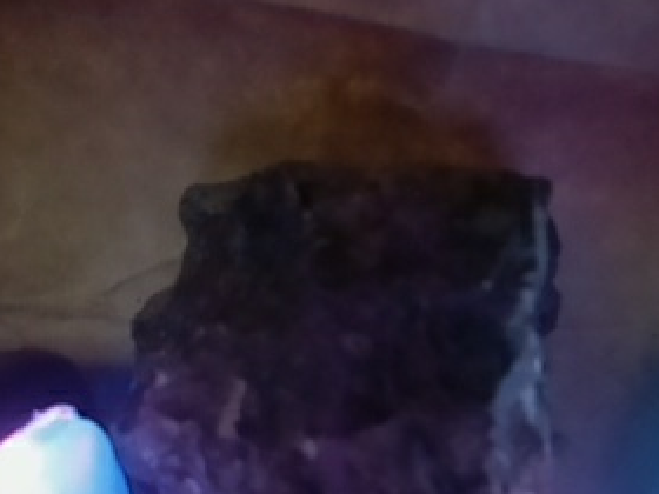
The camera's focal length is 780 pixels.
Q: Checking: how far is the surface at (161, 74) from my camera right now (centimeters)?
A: Around 9.3cm
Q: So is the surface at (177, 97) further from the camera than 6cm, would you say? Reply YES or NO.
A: YES
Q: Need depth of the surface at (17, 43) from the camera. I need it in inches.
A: Around 3.7in
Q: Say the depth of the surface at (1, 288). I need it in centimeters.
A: Around 9.7cm
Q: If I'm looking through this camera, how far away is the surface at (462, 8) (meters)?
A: Around 0.088m
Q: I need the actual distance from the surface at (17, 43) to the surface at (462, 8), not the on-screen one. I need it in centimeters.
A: Around 5.4cm
